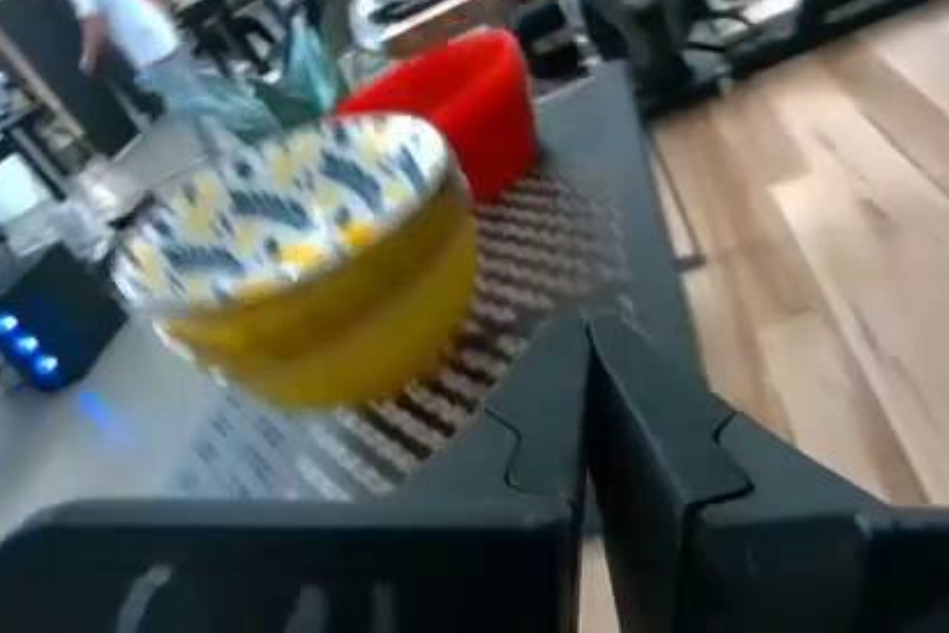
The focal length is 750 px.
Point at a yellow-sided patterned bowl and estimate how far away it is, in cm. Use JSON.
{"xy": [303, 206], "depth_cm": 33.6}
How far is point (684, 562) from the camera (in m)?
0.063
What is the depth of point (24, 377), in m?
3.350
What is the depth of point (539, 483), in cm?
6.0
